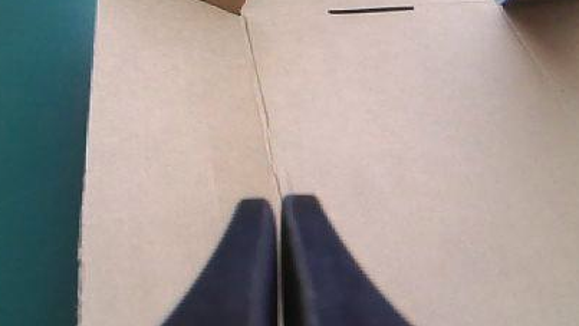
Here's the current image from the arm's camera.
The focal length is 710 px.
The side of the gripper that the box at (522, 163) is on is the right.
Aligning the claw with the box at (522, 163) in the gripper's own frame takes 14 cm to the right and 12 cm down.
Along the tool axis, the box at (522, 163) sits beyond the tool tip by 24 cm.
